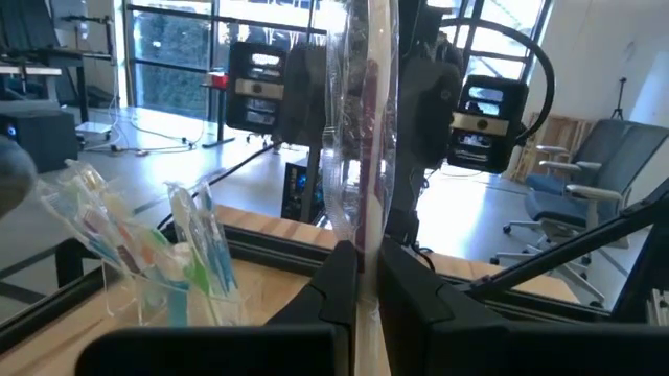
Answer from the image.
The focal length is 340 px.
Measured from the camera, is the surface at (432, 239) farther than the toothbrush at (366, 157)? yes
